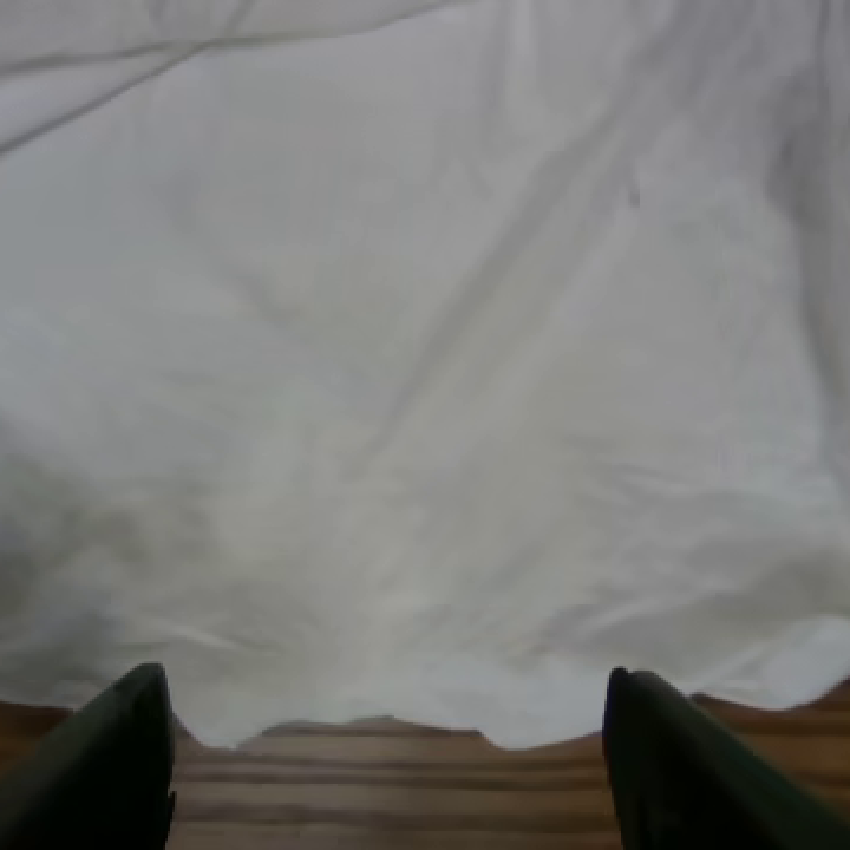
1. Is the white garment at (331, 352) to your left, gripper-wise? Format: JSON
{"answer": true}
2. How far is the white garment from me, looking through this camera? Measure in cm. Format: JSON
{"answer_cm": 28.6}
